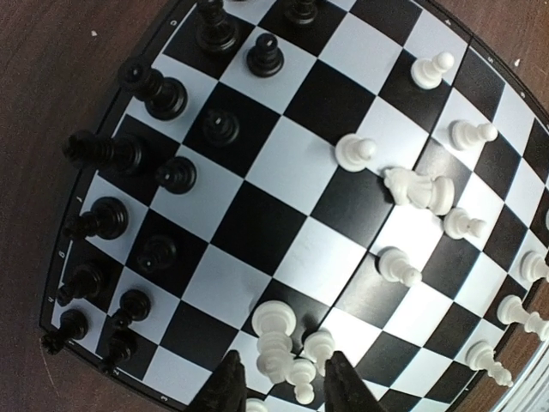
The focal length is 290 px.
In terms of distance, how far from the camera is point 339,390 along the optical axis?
7.3 cm

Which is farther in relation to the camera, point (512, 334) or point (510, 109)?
point (512, 334)

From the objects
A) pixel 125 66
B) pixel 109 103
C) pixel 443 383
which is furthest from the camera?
pixel 443 383

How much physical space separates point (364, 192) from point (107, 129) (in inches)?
4.78

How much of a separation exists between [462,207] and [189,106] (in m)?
0.14

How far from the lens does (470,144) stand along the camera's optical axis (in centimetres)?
11.8

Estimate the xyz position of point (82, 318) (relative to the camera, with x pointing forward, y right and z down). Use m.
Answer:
(0.123, -0.107, 0.055)

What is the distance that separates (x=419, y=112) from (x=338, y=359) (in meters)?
0.11

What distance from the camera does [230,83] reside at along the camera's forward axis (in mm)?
114

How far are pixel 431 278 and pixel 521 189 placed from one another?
8.1 cm

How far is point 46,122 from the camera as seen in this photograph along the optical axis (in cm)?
12.5

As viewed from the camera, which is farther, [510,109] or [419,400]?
[419,400]

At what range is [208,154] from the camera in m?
0.12

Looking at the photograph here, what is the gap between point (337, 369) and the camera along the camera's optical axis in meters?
0.08

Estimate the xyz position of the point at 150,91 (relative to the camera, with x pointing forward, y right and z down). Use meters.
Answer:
(0.087, -0.046, -0.043)

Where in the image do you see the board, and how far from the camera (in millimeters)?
[257, 225], 123 millimeters

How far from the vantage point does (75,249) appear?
119 millimetres

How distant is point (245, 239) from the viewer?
0.12 meters
